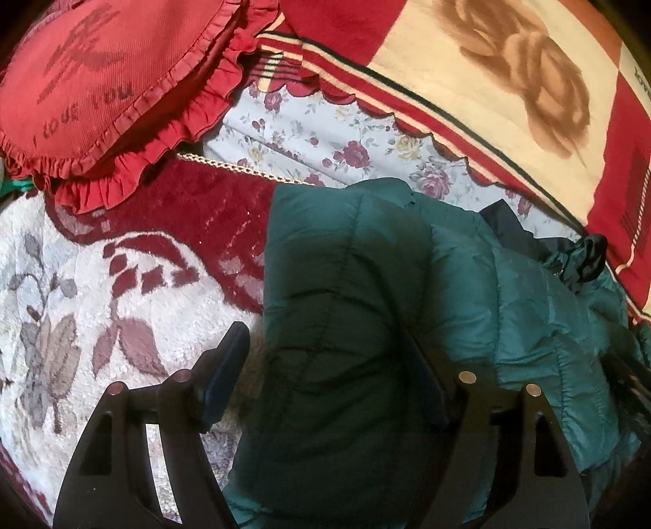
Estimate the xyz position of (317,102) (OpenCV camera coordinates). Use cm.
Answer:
(-0.5, -14.6, 19.0)

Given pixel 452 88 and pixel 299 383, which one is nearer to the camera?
pixel 299 383

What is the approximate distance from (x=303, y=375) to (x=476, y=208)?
0.678 ft

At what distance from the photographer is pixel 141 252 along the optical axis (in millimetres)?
178

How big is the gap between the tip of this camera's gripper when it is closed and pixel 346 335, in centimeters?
3.6

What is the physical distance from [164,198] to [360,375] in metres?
0.235

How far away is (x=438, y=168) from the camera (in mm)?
191

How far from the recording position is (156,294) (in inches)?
6.06

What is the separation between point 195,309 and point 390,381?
12.6 centimetres

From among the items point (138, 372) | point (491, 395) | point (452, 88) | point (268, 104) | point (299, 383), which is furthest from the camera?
point (268, 104)

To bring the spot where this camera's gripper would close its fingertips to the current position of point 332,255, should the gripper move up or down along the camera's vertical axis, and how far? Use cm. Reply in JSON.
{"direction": "up", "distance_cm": 4.0}

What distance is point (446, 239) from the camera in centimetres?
12.9

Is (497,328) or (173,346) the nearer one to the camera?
(497,328)

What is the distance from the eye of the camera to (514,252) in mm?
133

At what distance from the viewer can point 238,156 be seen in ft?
0.765

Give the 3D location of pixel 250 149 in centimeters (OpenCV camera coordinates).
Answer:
(-7.3, -11.9, 22.8)

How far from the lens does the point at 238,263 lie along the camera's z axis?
179mm

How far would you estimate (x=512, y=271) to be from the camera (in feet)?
0.385

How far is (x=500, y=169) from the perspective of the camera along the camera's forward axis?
0.170 meters

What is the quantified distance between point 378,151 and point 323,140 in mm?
50

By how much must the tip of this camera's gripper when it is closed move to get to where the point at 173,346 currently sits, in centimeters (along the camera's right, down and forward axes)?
(-9.2, 1.5, 0.0)

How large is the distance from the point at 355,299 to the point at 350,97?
0.178 metres

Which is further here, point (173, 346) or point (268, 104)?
point (268, 104)

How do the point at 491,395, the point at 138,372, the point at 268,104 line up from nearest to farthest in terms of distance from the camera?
the point at 491,395, the point at 138,372, the point at 268,104

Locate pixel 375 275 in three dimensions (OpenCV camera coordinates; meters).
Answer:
(0.023, 0.004, 0.108)

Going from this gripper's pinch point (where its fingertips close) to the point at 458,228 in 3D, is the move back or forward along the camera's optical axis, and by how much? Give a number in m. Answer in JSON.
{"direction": "forward", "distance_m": 0.040}

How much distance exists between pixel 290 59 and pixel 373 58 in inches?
3.08
